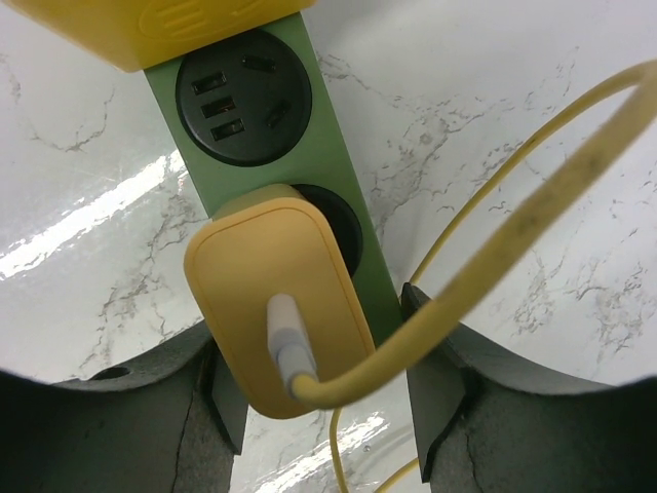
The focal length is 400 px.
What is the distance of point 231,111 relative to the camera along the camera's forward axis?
10.9 centimetres

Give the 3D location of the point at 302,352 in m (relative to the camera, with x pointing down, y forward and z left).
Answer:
(0.019, 0.073, 0.006)

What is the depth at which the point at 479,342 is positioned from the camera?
0.307 feet

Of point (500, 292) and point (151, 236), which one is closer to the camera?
point (151, 236)

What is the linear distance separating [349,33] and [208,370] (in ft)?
0.388

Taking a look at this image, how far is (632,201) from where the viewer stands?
0.170 meters

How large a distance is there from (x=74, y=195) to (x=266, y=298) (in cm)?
9.4

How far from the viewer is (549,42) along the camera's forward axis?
15.0 cm

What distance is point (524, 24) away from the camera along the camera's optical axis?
14.7 cm

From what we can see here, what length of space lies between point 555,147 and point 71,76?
17.8cm

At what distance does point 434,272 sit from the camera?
16.4 cm

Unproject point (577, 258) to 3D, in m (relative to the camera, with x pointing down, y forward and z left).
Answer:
(0.004, 0.172, -0.105)

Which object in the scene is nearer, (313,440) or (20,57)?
(20,57)

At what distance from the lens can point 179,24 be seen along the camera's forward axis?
0.086 metres

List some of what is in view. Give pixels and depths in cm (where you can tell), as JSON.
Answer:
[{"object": "yellow cable", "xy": [513, 236]}, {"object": "plug", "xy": [272, 298], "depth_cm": 8.8}, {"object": "yellow box", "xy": [176, 25], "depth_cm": 8.6}, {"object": "white connector", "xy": [288, 344], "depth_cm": 7.4}, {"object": "green strip", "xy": [339, 185], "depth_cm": 12.1}]

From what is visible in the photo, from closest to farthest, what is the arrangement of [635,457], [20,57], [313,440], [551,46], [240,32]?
[635,457] < [240,32] < [20,57] < [551,46] < [313,440]

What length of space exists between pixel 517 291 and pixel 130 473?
0.512ft

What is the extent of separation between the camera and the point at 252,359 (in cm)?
9.2
